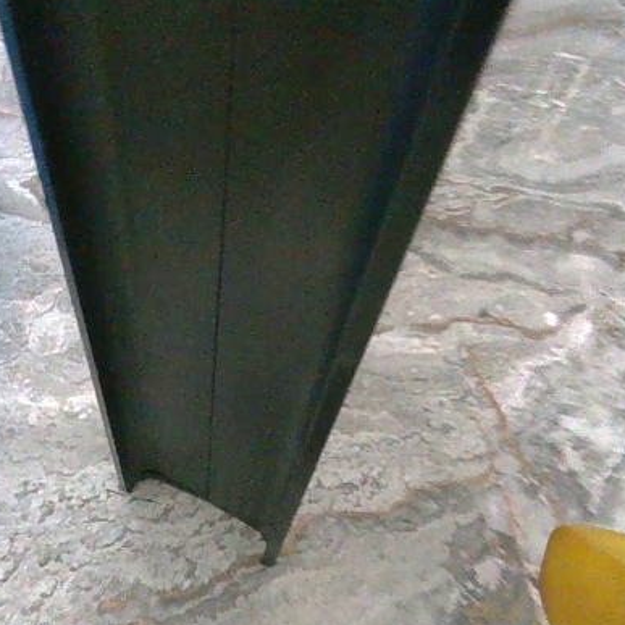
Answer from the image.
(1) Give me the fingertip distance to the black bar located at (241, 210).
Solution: 5.2 cm, roughly.
